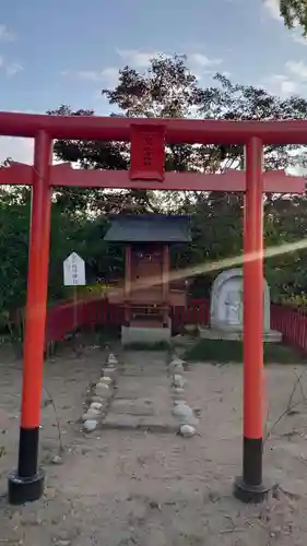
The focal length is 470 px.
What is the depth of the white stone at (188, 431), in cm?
503.9
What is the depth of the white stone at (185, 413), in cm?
560.2
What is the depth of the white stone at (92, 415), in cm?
549.6
